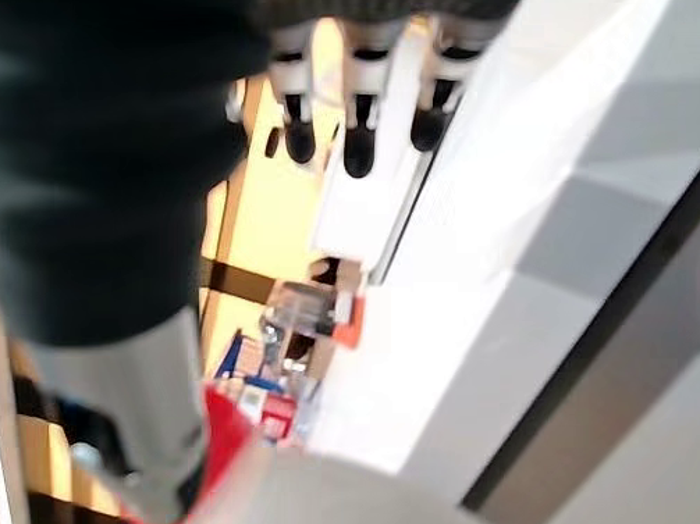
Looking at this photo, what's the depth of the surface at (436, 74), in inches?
Around 5.8 inches
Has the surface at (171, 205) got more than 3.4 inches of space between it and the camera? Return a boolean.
False
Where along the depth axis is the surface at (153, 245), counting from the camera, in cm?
Around 6.2 centimeters
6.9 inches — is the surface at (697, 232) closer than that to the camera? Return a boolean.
False
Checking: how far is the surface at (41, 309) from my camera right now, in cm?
Around 6.2 centimeters
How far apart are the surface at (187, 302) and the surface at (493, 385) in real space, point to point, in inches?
Around 10.1 inches
